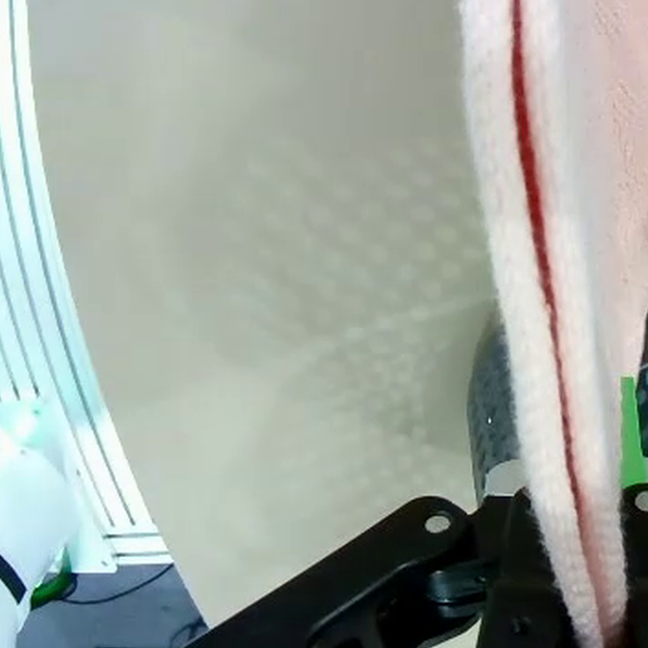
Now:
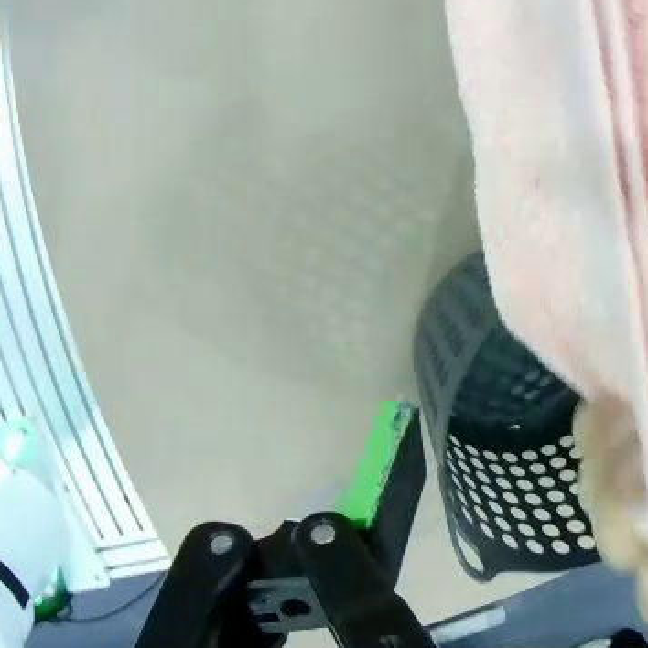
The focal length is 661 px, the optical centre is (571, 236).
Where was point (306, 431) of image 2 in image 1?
[336, 463]
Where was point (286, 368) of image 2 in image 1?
[319, 397]
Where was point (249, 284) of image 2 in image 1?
[284, 302]
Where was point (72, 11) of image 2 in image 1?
out of view
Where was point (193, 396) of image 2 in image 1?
[212, 415]
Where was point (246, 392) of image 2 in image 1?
[272, 417]
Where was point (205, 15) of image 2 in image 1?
out of view
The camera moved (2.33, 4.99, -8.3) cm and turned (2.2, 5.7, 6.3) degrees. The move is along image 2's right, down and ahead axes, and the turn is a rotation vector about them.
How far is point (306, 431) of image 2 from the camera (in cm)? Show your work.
Same point in image 1: (336, 463)
Lens distortion: too large to triangulate
Depth by eye: about 55.2 cm
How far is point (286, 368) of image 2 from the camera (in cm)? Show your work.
Same point in image 1: (319, 397)
Lens distortion: too large to triangulate
Depth by eye: about 53.5 cm
